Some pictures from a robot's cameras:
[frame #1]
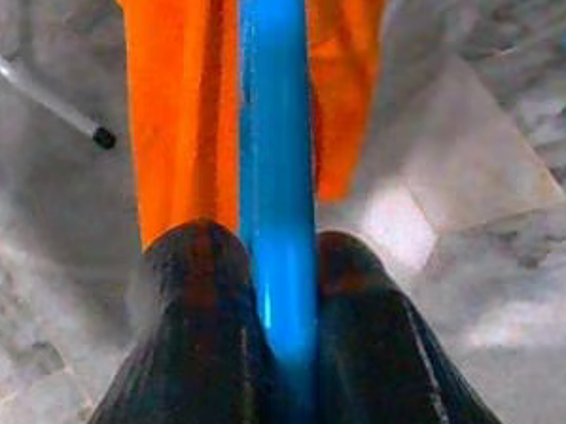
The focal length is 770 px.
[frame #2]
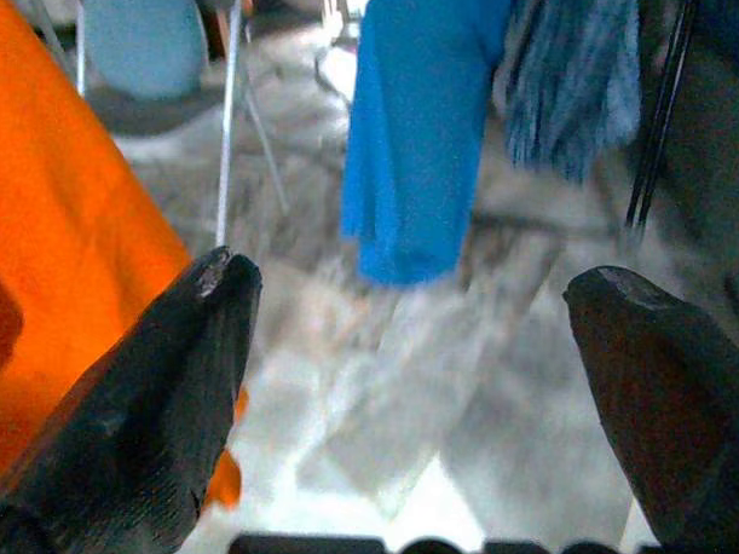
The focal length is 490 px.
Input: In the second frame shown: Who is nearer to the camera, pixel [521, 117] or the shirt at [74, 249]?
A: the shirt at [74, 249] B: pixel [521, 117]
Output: A
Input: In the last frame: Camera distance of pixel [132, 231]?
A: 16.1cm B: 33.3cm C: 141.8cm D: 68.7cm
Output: B
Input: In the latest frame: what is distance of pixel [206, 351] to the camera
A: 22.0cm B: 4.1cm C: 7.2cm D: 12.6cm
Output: C
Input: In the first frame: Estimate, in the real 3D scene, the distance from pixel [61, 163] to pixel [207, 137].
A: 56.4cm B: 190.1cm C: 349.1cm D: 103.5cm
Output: D
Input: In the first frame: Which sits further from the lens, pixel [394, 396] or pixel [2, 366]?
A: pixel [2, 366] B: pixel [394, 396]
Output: A
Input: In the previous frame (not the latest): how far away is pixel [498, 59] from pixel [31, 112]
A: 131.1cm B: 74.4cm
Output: B
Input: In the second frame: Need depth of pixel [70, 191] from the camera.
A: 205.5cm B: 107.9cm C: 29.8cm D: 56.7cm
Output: C
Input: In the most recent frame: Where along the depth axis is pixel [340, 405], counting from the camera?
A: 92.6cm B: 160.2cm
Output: A
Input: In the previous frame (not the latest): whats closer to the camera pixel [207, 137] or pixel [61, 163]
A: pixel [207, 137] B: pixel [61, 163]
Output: A
